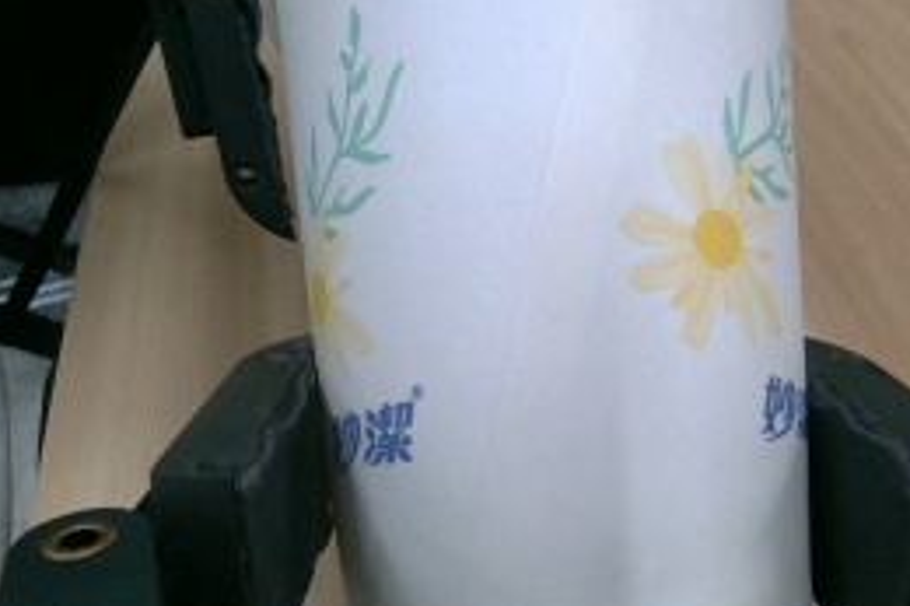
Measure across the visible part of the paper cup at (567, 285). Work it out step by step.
True size ≈ 5.2 cm
Endpoints: (310, 298), (796, 275)
Size in pixels = √((796 - 310)² + (298 - 275)²) = 487 px
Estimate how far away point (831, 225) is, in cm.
27.2
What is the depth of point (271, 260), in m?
0.298
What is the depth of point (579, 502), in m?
0.072
